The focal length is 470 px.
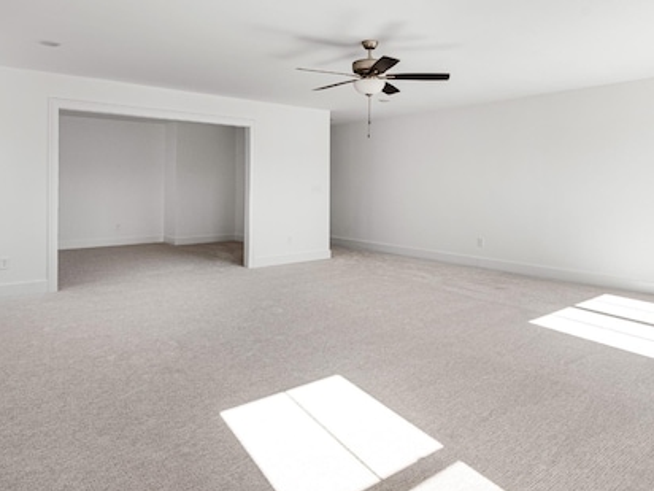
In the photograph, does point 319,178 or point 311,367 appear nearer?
point 311,367

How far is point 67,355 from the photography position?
3386 mm

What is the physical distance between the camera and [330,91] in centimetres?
610

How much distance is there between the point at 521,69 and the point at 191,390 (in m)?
4.54

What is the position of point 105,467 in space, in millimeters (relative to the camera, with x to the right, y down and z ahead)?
(-948, 946, 2063)

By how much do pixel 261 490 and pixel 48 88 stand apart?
16.8 feet

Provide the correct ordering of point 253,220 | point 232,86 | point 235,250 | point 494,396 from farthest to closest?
point 235,250 → point 253,220 → point 232,86 → point 494,396

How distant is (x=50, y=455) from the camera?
2148 millimetres

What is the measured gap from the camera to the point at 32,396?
8.94ft

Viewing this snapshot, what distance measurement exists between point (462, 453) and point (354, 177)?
752 centimetres

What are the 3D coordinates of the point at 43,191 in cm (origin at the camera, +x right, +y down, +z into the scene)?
(-318, -61, 527)

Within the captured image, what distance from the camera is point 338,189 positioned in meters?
9.77

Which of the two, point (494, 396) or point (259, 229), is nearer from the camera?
point (494, 396)

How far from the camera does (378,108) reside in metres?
7.65

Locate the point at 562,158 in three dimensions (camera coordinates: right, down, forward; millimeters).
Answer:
(3131, -1169, 6264)

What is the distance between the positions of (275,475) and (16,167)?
4.74m

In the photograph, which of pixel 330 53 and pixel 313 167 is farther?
pixel 313 167

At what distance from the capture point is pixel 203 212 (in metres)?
9.74

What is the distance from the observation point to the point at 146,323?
165 inches

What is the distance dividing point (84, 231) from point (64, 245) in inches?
16.9

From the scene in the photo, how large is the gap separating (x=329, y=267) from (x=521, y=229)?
9.28 ft

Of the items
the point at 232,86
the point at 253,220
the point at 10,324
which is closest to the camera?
the point at 10,324

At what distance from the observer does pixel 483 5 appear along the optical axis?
10.7 ft
